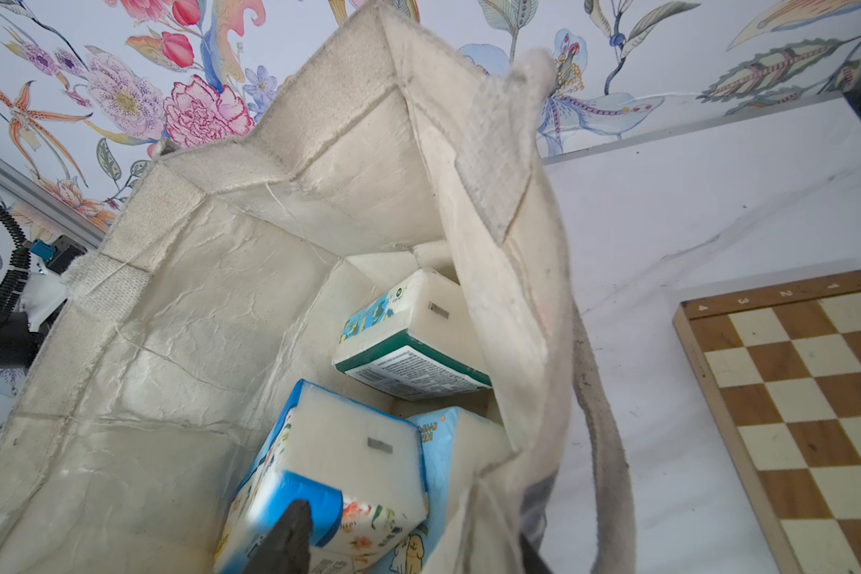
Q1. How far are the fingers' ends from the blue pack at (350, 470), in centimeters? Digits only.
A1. 10.7

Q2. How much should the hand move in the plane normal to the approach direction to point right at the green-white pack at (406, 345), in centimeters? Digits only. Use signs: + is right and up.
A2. 0.8, -3.4

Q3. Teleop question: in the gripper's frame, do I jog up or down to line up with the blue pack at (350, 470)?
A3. down

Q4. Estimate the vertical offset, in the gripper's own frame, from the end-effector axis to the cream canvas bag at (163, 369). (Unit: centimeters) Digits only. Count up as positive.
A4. -5.7

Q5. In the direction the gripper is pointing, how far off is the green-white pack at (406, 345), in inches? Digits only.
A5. 5.5

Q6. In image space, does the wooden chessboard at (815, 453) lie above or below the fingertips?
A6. Above.

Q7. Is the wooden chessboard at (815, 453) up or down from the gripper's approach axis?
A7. down

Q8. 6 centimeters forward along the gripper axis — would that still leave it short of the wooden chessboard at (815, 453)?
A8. Yep.

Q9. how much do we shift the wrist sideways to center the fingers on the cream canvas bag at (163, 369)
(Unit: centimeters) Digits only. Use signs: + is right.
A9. -16.0

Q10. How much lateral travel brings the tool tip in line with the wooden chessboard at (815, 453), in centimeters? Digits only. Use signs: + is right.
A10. 26.0

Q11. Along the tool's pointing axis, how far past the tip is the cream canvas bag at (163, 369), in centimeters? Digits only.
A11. 14.7

